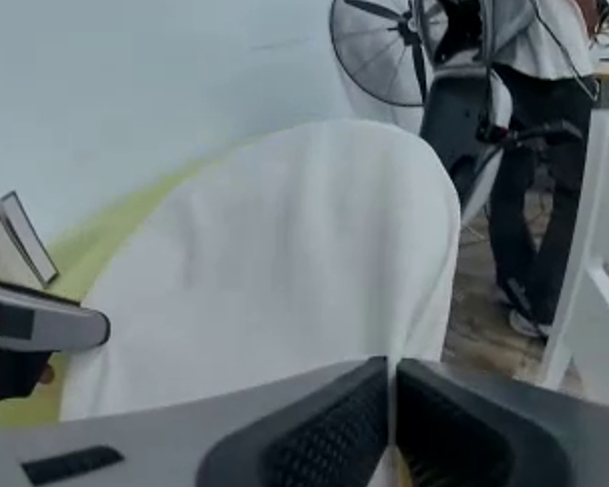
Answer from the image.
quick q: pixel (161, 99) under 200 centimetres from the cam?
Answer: Yes.
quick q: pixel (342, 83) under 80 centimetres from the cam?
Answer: No.
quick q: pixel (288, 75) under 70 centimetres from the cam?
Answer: No.
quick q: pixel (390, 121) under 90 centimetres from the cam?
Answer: No.
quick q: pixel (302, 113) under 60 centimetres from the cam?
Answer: No.
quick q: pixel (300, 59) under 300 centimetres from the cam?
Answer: Yes.
